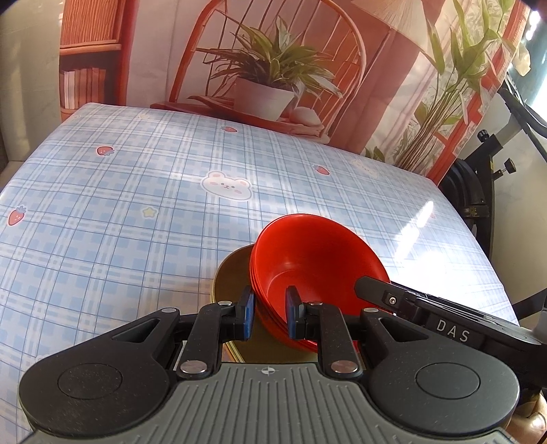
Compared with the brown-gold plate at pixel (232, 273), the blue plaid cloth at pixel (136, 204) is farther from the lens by 7 centimetres.
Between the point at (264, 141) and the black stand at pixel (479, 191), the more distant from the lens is the black stand at pixel (479, 191).
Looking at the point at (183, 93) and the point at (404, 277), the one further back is the point at (183, 93).
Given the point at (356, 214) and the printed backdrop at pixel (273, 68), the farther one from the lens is the printed backdrop at pixel (273, 68).
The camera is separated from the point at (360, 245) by 20 centimetres.
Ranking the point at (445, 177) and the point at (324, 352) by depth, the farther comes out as the point at (445, 177).
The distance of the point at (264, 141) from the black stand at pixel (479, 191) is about 83 centimetres.
